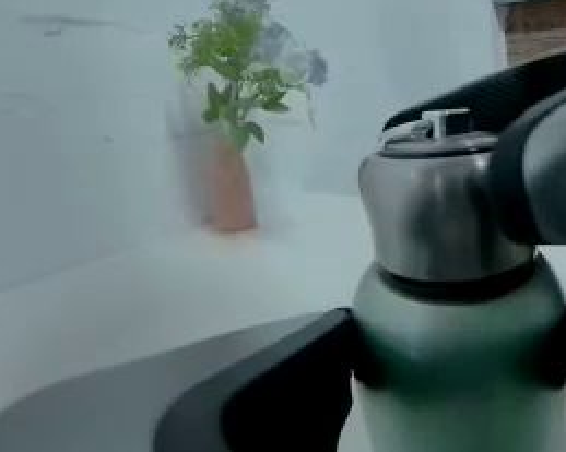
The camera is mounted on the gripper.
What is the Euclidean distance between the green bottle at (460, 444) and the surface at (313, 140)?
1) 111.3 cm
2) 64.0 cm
2
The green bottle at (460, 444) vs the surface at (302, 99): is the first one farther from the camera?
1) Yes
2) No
2
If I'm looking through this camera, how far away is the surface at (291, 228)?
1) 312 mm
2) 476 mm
2
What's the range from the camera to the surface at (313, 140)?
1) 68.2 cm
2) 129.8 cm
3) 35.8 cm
1
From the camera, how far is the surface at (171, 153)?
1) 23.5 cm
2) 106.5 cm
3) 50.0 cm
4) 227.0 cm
3
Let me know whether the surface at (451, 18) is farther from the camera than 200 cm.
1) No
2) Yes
1
